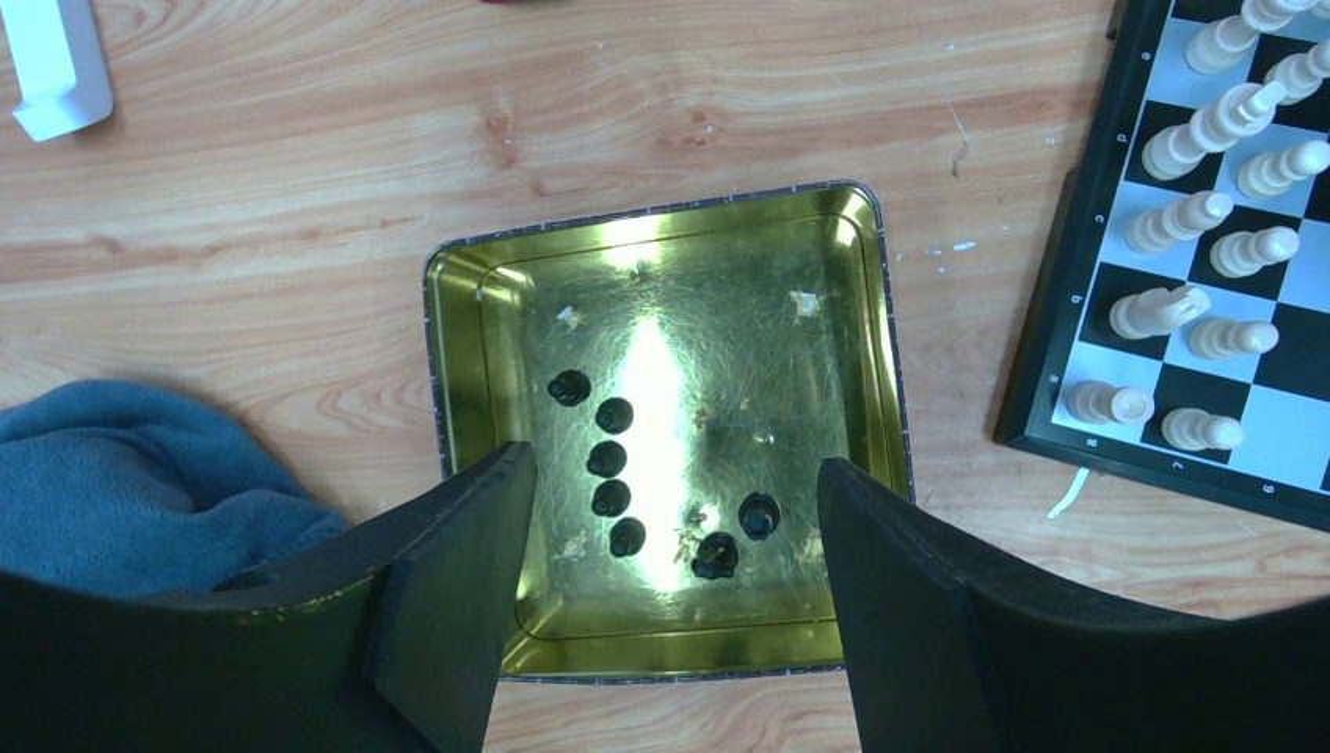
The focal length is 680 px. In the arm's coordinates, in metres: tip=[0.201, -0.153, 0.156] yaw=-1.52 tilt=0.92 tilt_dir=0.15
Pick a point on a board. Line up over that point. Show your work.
Board: at (1268, 477)
Spot straight below the gripper: (720, 442)
Offset right in the picture ≈ 0.205 m
Offset up in the picture ≈ -0.008 m
Picture right, in the arm's axes = (cos(yaw), sin(yaw)) = (cos(-1.52), sin(-1.52)) = (0.051, -0.999)
Picture up, in the arm's axes = (-sin(yaw), cos(yaw)) = (0.999, 0.051)
Move = offset right × picture right + offset up × picture up = 0.205 × (0.051, -0.999) + (-0.008) × (0.999, 0.051) = (0.002, -0.205) m
Target = tip + move = (0.201, -0.153) + (0.002, -0.205) = (0.203, -0.358) m
Length of the move = √(0.002² + (-0.205)²) = 0.205 m
Already lined up (within 0.02 m)? 0.205 ≥ 0.02, so no
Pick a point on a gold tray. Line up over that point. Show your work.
Gold tray: at (712, 305)
Spot straight below the gripper: (720, 442)
Offset right in the picture ≈ -0.004 m
Offset up in the picture ≈ 0.058 m
Picture right, in the arm's axes = (cos(yaw), sin(yaw)) = (cos(-1.52), sin(-1.52)) = (0.051, -0.999)
Picture up, in the arm's axes = (-sin(yaw), cos(yaw)) = (0.999, 0.051)
Move = offset right × picture right + offset up × picture up = -0.004 × (0.051, -0.999) + 0.058 × (0.999, 0.051) = (0.058, 0.007) m
Target = tip + move = (0.201, -0.153) + (0.058, 0.007) = (0.259, -0.146) m
Length of the move = √(0.058² + 0.007²) = 0.058 m
Already lined up (within 0.02 m)? 0.058 ≥ 0.02, so no
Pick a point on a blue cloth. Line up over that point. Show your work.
Blue cloth: at (149, 502)
Spot straight below the gripper: (720, 442)
Offset right in the picture ≈ -0.221 m
Offset up in the picture ≈ -0.027 m
Picture right, in the arm's axes = (cos(yaw), sin(yaw)) = (cos(-1.52), sin(-1.52)) = (0.051, -0.999)
Picture up, in the arm's axes = (-sin(yaw), cos(yaw)) = (0.999, 0.051)
Move = offset right × picture right + offset up × picture up = -0.221 × (0.051, -0.999) + (-0.027) × (0.999, 0.051) = (-0.038, 0.219) m
Target = tip + move = (0.201, -0.153) + (-0.038, 0.219) = (0.163, 0.066) m
Length of the move = √((-0.038)² + 0.219²) = 0.222 m
Already lined up (within 0.02 m)? 0.222 ≥ 0.02, so no
